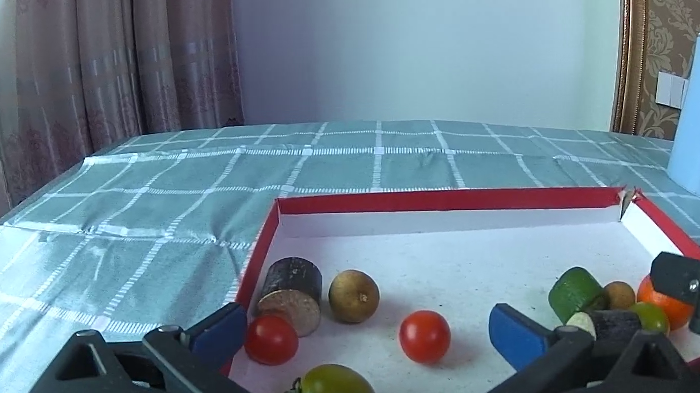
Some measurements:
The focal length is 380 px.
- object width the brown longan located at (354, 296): 2.9 centimetres
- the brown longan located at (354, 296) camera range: 20.2 centimetres
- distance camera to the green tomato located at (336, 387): 14.1 centimetres
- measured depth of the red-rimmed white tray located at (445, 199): 29.2 centimetres
